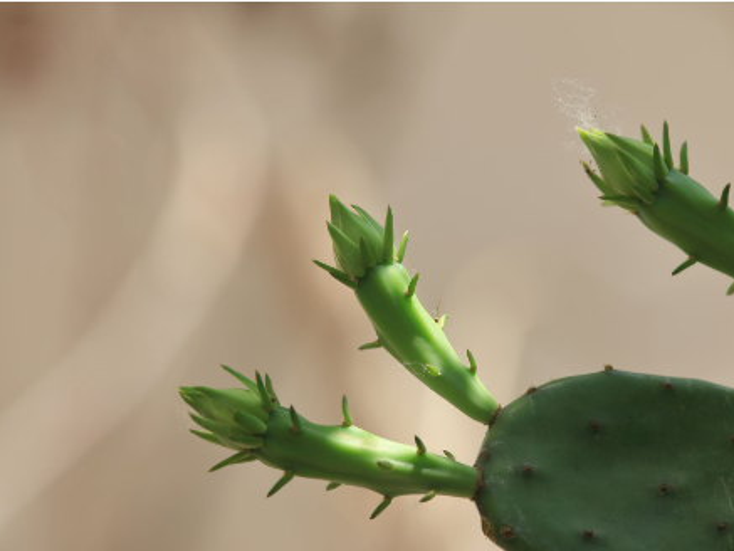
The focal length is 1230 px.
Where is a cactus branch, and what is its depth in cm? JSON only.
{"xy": [697, 217], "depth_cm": 33.4}
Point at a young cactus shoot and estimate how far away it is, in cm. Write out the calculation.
Pixel: (319, 444)
Edge pixels: (182, 397), (474, 491)
Apparent size = √((474 − 182)² + (491 − 397)²) = 307 px
Real size ≈ 7.8 cm
Distance from the camera = focal length × real size ÷ apparent size = 1230 × 7.8 ÷ 307 = 31.3 cm
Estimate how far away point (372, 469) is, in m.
0.313
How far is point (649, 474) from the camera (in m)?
0.331
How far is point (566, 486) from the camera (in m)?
0.328
